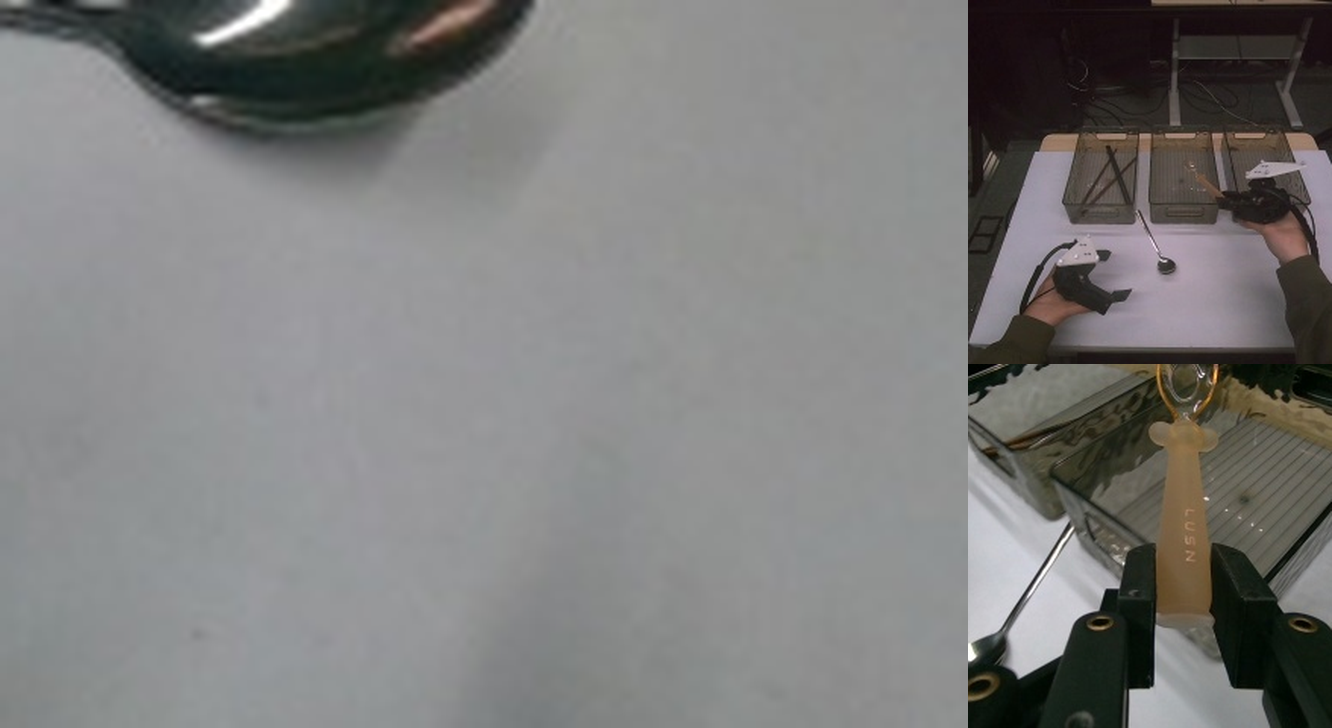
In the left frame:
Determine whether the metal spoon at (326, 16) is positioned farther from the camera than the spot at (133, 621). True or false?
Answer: True
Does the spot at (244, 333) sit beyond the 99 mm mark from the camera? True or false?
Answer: True
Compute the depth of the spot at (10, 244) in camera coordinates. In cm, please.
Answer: Around 15.9 cm
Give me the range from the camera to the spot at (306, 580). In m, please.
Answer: Around 0.146 m
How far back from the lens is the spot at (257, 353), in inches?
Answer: Around 6.3 in
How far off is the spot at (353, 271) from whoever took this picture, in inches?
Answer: Around 6.7 in
